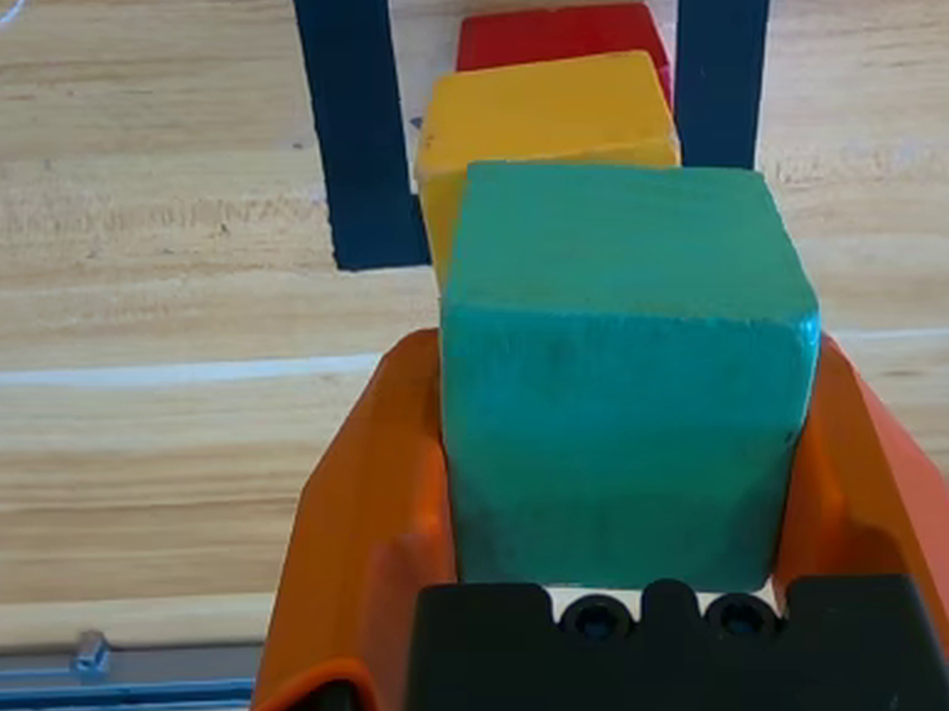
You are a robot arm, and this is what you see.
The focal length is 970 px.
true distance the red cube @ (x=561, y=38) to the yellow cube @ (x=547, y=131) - 5 centimetres.
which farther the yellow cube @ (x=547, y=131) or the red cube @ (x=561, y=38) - The red cube.
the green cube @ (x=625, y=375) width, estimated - 4 centimetres.
